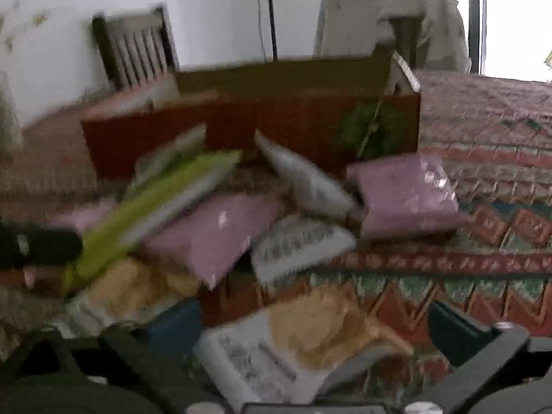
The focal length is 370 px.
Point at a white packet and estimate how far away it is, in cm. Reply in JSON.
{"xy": [296, 243], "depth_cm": 22.4}
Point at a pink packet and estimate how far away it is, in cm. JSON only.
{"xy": [408, 191], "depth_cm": 24.2}
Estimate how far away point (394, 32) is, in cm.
113.2
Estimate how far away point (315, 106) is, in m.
0.287
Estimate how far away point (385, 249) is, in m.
0.225
